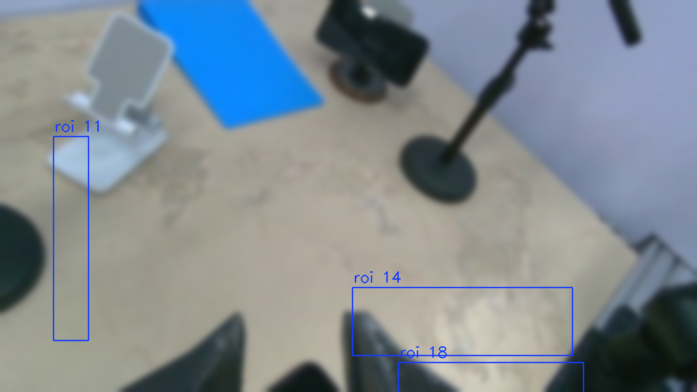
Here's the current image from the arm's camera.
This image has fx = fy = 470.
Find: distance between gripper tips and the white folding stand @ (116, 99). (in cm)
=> 37.0 cm
